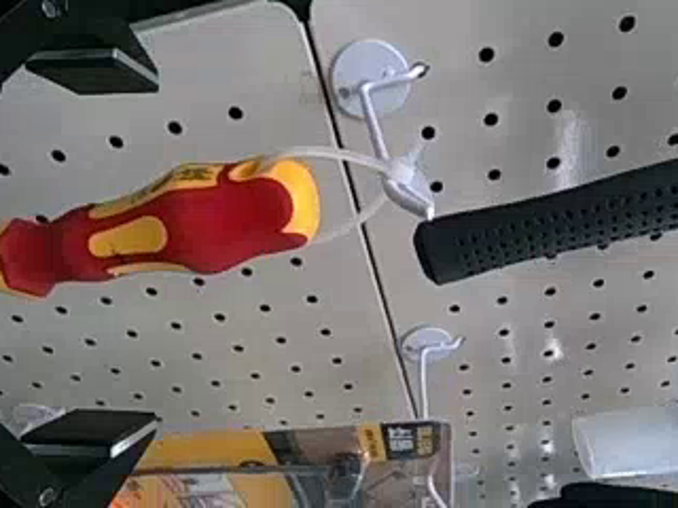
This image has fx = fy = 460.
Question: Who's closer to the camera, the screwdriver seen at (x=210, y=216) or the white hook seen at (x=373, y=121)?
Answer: It looks like the screwdriver is nearer.

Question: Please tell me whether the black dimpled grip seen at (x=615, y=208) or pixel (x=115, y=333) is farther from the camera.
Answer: It would be pixel (x=115, y=333).

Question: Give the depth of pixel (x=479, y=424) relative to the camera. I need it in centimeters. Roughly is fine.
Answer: Close to 36 centimeters.

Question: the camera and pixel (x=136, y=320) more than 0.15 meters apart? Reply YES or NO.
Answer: YES

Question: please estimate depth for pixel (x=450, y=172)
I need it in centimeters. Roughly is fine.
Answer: That's 22 centimeters.

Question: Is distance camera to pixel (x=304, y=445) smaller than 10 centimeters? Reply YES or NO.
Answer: NO

